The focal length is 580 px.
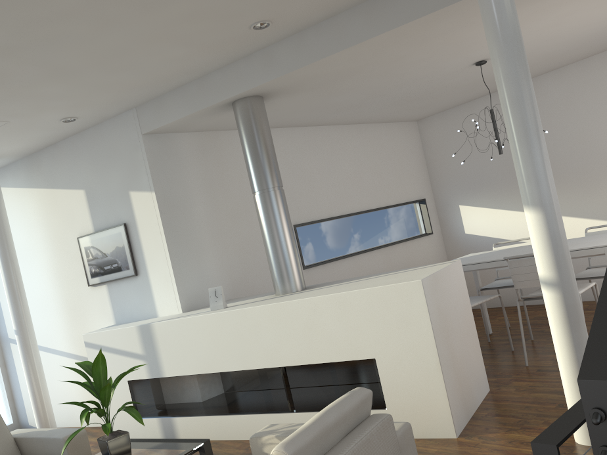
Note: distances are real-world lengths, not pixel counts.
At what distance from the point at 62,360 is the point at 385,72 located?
3635mm

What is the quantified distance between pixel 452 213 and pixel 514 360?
8.53 ft

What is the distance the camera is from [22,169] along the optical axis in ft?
16.6

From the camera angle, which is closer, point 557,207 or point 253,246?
point 557,207

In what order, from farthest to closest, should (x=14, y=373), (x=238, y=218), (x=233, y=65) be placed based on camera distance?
(x=14, y=373), (x=238, y=218), (x=233, y=65)

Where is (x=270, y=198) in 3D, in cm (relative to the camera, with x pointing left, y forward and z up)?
(22, 393, 19)

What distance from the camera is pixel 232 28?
128 inches

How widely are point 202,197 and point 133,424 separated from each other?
1.78 metres

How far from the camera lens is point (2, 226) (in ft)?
15.5

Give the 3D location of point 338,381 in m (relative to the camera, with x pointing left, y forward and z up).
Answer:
(-0.20, 3.32, -0.89)

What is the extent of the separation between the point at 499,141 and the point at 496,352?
1.61 metres

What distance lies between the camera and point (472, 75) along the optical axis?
4918 mm

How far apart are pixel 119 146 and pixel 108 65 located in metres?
1.15

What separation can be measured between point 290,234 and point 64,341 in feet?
8.04

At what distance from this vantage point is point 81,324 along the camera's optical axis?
487 centimetres

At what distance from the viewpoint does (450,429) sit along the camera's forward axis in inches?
118

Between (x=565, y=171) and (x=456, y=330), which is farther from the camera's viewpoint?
(x=565, y=171)

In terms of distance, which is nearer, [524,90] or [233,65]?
[524,90]

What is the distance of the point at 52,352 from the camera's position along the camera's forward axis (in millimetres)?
5108

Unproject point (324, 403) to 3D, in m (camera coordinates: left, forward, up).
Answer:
(-0.12, 3.38, -1.03)

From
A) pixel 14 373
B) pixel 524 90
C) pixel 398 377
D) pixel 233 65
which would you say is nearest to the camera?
pixel 524 90

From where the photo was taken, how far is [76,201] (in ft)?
15.5

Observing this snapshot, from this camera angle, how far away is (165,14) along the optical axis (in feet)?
9.45
